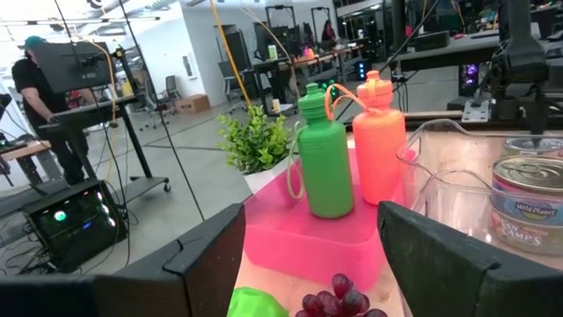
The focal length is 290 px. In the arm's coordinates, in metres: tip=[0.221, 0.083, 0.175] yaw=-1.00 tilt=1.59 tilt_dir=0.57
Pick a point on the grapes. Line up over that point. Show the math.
Grapes: pixel (339, 298)
Going straight down, the gripper lands: below the picture
Offset right in the picture ≈ 0.013 m
Offset up in the picture ≈ 0.103 m
Picture right, in the arm's axes = (cos(yaw), sin(yaw)) = (cos(-1.00), sin(-1.00)) = (0.540, -0.841)
Picture up, in the arm's axes = (-sin(yaw), cos(yaw)) = (0.841, 0.540)
Move = offset right × picture right + offset up × picture up = 0.013 × (0.540, -0.841) + 0.103 × (0.841, 0.540) = (0.094, 0.045) m
Goal = tip + move = (0.221, 0.083) + (0.094, 0.045) = (0.315, 0.128) m
Distance to move = √(0.094² + 0.045²) = 0.104 m
Lined up before the move (within 0.02 m)? 0.104 ≥ 0.02, so no
